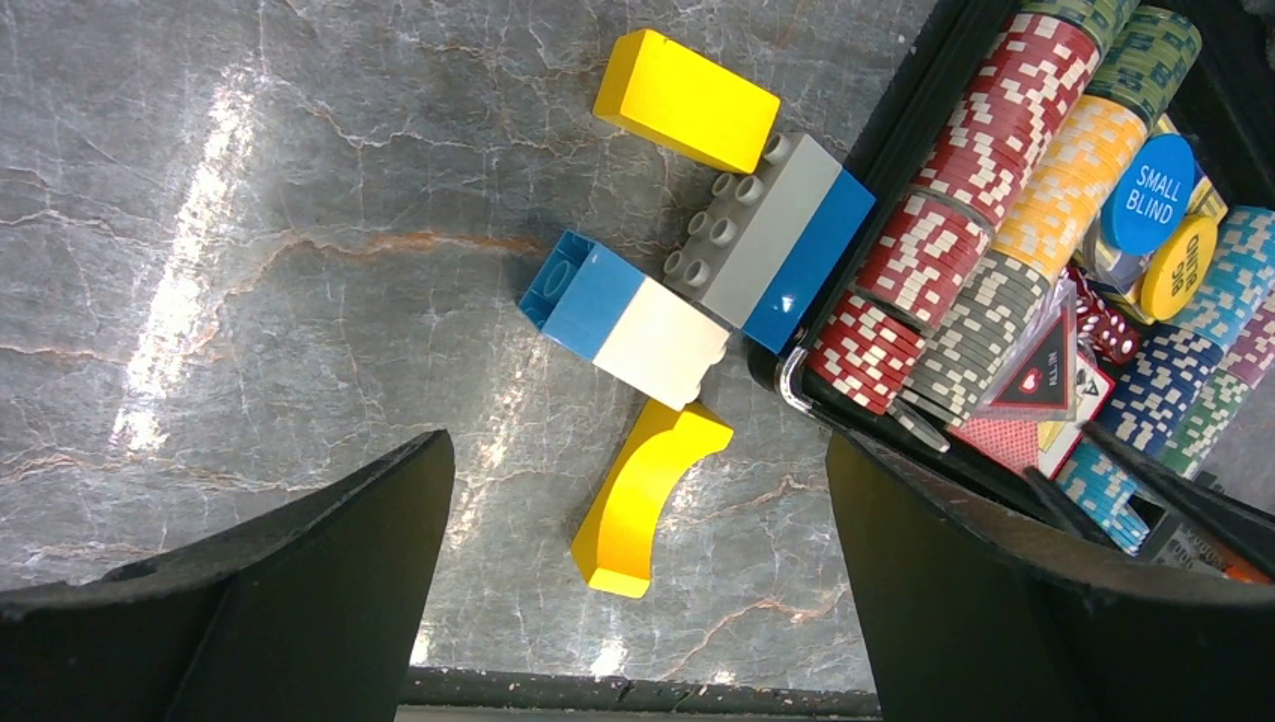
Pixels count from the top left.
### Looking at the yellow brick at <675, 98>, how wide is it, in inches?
1.1 inches

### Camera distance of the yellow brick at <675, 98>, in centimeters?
19.2 centimeters

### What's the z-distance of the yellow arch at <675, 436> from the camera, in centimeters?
23.8 centimeters

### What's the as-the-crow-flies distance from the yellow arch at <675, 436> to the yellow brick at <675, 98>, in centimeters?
11.5 centimeters

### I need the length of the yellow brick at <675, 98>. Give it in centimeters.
5.4 centimeters

